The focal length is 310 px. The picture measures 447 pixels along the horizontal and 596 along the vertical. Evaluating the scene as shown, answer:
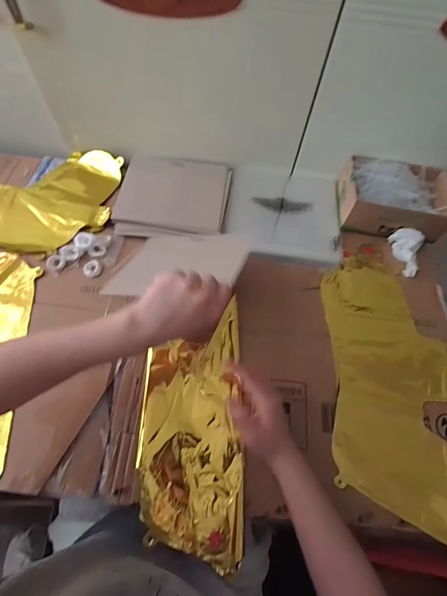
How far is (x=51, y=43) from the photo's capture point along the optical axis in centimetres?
46.8

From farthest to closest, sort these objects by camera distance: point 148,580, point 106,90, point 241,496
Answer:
point 106,90
point 241,496
point 148,580

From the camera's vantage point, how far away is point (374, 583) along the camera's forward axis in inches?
12.75

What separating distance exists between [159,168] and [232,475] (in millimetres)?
555

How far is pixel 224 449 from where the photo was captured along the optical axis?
0.417 meters

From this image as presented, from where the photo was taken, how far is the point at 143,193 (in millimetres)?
606

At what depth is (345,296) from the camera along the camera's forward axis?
52.2 cm

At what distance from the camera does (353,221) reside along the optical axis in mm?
562

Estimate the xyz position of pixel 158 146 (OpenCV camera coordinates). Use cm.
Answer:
(-13.4, -31.1, 63.6)

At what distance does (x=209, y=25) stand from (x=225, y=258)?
1.340ft

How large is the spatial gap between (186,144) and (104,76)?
0.603 feet

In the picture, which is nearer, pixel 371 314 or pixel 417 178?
pixel 371 314

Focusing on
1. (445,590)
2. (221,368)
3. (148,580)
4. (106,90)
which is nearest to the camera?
(148,580)

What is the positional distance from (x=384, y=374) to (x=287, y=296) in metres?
0.187

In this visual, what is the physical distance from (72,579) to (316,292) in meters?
0.456

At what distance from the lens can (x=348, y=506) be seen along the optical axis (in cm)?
39.8

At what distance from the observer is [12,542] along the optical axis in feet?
2.525

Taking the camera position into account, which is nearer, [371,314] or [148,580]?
[148,580]

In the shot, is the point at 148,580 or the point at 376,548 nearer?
the point at 148,580

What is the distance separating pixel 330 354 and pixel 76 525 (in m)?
0.518

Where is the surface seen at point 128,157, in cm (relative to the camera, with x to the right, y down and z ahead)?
(-19.2, -28.3, 62.5)

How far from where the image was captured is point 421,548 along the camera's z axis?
572mm

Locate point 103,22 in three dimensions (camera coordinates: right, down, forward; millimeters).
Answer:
(-187, -428, 480)
